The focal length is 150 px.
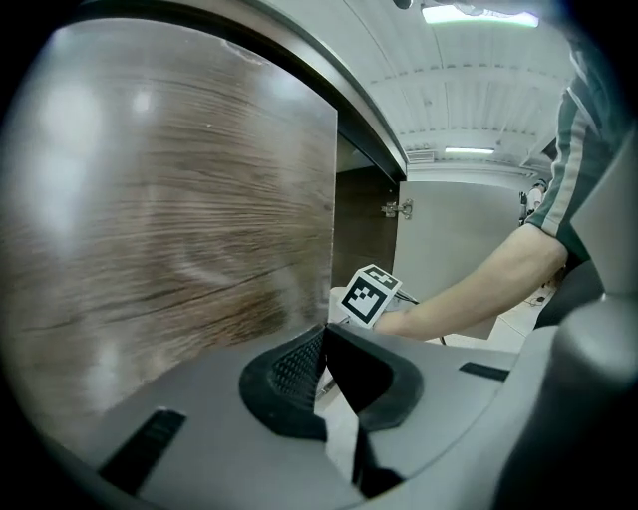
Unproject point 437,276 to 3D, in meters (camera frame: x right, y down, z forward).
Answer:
(0.357, 0.076, 0.399)

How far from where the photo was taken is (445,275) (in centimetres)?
38.3

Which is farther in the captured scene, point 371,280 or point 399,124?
point 399,124

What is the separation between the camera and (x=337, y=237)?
65.3 centimetres

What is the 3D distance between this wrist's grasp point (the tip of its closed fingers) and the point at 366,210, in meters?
0.504

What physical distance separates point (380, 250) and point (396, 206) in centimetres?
16.3

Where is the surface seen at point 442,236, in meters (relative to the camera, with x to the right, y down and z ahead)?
(0.354, -0.046, 0.375)

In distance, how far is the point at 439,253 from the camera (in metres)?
0.386

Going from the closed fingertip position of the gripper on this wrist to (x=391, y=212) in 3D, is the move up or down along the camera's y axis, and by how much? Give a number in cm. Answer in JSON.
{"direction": "up", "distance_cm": 18.6}

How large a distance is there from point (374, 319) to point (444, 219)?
1.250 feet

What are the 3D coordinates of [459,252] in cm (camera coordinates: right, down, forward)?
(39.7, 0.1, 34.8)

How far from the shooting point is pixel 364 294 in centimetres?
20.4

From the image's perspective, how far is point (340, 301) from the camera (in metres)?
0.223

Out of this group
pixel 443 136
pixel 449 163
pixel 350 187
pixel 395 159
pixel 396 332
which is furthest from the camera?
pixel 449 163

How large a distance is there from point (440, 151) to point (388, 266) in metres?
4.867

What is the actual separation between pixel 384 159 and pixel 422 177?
520.9 cm

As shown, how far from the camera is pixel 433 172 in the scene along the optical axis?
3746 millimetres

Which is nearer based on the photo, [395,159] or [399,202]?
[395,159]

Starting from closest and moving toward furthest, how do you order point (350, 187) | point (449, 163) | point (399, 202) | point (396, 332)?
point (396, 332), point (399, 202), point (350, 187), point (449, 163)

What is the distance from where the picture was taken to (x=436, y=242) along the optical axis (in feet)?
1.273

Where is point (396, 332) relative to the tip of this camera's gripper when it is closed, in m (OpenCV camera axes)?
(0.104, 0.068, 0.089)

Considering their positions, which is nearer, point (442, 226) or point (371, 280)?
point (371, 280)

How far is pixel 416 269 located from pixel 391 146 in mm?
365

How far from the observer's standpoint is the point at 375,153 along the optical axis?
0.893 ft

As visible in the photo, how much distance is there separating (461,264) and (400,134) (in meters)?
4.230

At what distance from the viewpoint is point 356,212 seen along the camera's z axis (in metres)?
0.572
